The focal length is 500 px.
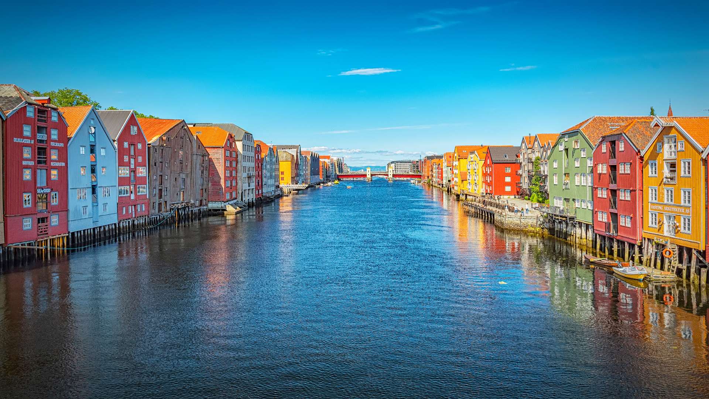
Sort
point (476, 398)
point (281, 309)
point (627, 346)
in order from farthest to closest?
point (281, 309)
point (627, 346)
point (476, 398)

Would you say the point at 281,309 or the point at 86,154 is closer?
the point at 281,309

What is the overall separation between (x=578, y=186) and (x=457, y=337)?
34511mm

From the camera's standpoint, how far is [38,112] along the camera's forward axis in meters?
43.0

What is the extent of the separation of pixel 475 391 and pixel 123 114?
182ft

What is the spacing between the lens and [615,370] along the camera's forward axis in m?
19.2

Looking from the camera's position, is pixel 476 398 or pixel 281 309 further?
pixel 281 309

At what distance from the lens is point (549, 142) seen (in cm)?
7000

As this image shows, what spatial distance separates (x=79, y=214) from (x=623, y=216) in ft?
163

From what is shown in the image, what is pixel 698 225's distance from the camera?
30219 mm

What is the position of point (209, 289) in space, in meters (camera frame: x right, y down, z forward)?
(-9.53, 5.87, 32.53)

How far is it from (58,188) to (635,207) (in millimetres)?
48854

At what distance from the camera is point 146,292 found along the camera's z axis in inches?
1226

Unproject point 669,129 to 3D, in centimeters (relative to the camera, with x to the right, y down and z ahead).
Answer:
(2151, -478, 3391)

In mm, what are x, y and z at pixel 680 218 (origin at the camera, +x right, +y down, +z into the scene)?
(21154, 1212, 32250)

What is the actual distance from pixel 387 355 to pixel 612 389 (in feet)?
27.6

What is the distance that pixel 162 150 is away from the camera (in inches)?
2717

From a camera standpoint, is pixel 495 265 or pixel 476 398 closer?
pixel 476 398

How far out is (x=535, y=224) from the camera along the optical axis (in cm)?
6084

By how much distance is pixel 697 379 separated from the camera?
719 inches

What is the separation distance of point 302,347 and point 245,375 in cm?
345

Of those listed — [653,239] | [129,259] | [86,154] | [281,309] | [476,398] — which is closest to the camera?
[476,398]

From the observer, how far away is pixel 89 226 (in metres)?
50.9
